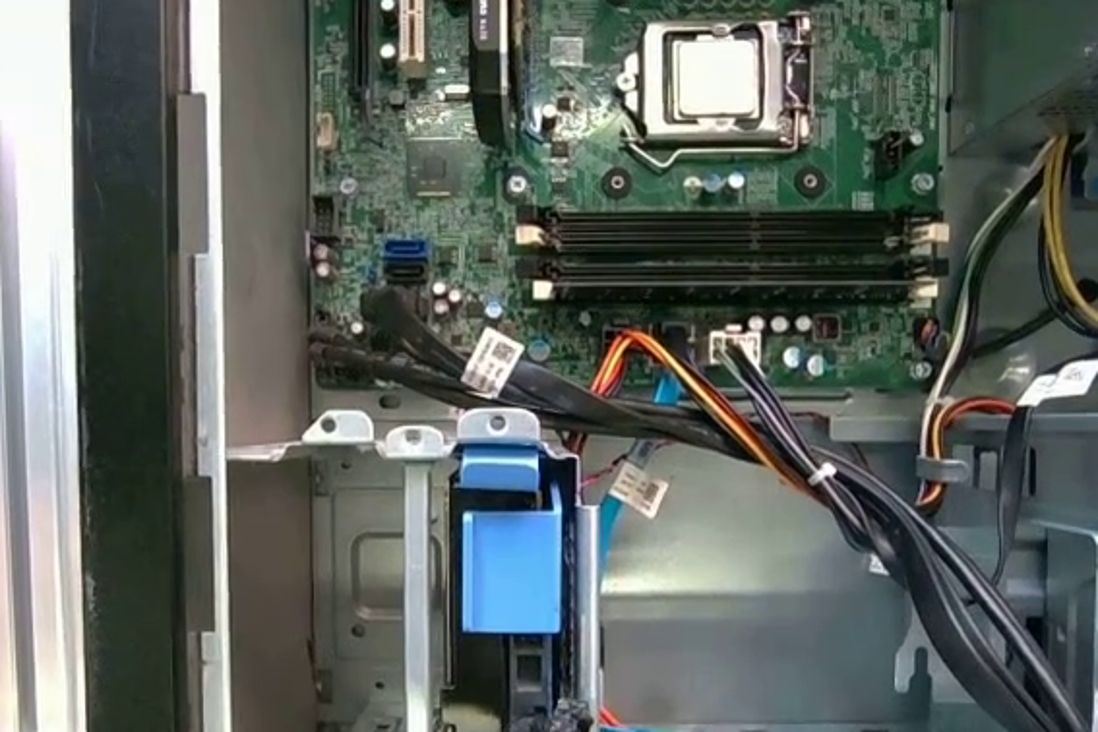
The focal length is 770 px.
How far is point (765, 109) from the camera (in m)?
0.293
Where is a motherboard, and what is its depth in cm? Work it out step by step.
Pixel: (696, 163)
Edge pixels: (314, 185), (936, 185)
Span in pixels = 936 − 314 = 622 px
Physical span ≈ 24.2 cm
Depth = focal length × physical span ÷ span in pixels = 770 × 24.2 ÷ 622 = 30.0 cm
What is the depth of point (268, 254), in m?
0.241
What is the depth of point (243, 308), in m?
0.213
